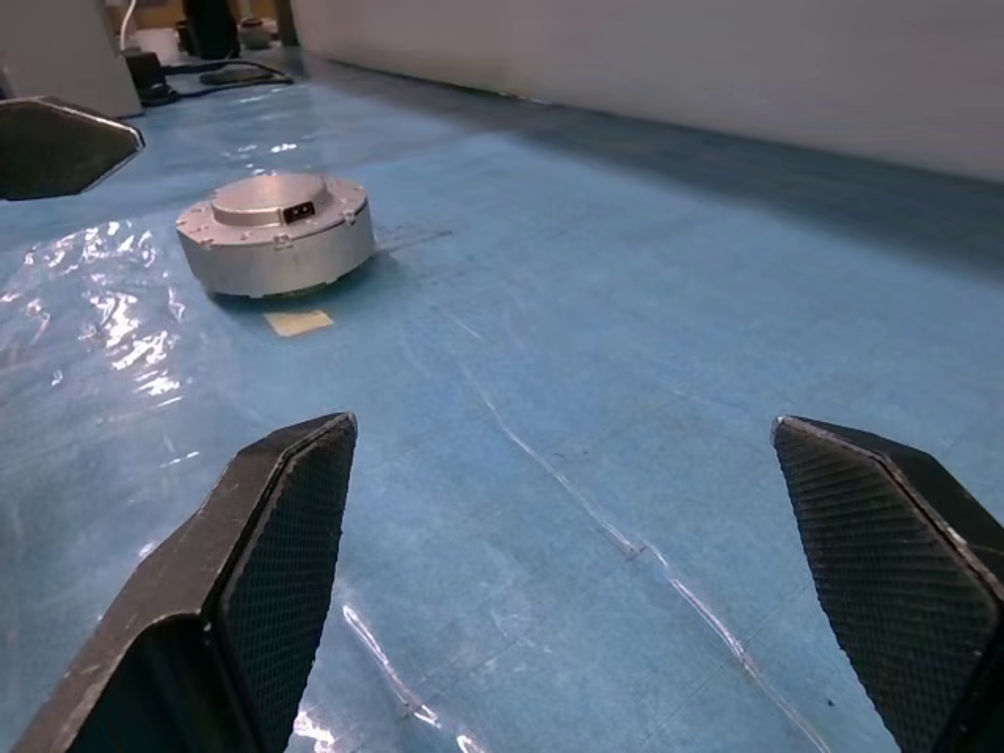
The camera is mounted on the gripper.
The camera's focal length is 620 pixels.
Q1. On which side should I place a label so it stays clear of the small pale scrap seen at (300, 323), left or right?
A1. right

Q2. Hit the small pale scrap seen at (300, 323) from its left side, as seen in the image: would it move toward the picture's middle?
A2. yes

